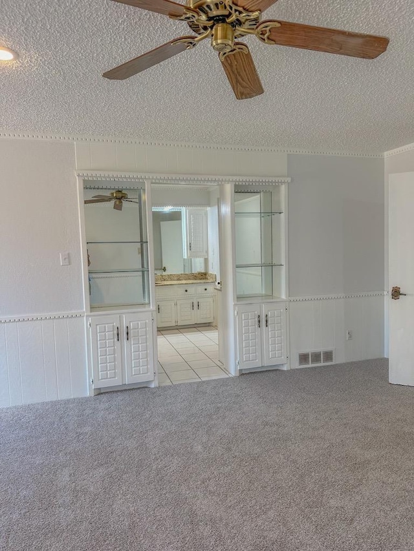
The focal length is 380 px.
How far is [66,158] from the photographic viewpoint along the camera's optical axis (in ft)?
11.4

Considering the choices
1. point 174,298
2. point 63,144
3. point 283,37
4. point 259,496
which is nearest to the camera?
point 283,37

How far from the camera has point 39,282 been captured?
11.4 feet

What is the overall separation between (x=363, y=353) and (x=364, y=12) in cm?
369

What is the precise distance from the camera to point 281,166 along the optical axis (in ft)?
13.4

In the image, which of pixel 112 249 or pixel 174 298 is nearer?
pixel 112 249

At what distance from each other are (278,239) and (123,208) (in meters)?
1.73

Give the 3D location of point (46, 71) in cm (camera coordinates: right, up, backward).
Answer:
(-92, 118, -216)

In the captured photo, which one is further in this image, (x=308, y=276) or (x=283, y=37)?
(x=308, y=276)

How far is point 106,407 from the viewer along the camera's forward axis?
3354mm

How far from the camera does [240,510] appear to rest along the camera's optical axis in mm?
1989

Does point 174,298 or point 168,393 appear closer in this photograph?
point 168,393

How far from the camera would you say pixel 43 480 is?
2.30m

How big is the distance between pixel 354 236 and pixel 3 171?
3716 millimetres

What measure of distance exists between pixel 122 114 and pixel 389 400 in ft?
10.8

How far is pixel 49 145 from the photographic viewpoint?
11.2 feet

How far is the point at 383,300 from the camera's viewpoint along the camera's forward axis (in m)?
4.56

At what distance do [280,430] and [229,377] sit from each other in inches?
49.4

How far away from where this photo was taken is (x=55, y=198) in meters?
3.48

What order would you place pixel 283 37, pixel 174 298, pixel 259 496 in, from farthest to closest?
1. pixel 174 298
2. pixel 259 496
3. pixel 283 37

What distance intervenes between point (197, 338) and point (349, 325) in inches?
93.1

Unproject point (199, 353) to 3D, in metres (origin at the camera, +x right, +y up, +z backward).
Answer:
(-0.10, -1.05, -5.03)

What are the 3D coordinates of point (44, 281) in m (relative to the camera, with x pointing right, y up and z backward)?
(-1.51, -0.05, -3.49)
